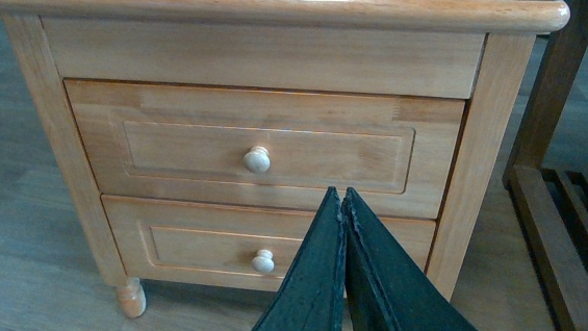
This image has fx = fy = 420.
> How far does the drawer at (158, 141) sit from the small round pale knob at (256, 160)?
10.2 cm
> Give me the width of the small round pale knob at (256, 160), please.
2.5 cm
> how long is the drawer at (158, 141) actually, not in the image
36.5 cm
